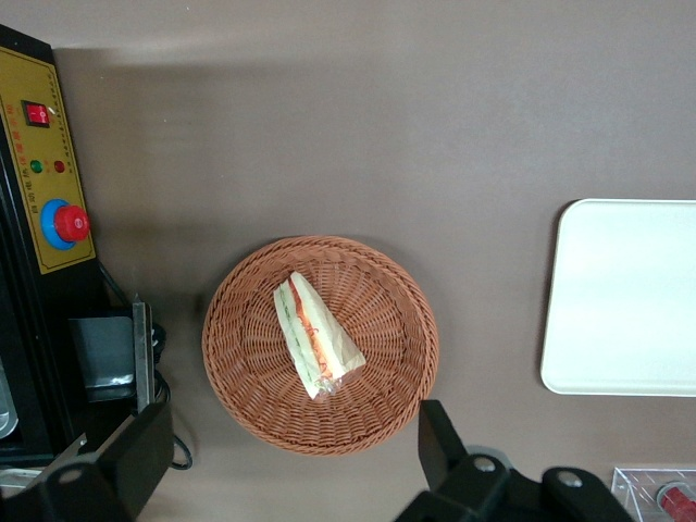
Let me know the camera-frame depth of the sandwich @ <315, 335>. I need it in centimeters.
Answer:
47 cm
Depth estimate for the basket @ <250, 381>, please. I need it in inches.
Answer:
23 in
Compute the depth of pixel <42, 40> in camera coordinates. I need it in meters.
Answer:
0.50 m
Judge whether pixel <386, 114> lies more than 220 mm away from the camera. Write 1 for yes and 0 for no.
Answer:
1
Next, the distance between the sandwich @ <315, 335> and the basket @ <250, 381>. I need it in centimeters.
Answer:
16 cm
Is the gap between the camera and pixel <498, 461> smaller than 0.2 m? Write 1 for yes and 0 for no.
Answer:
1
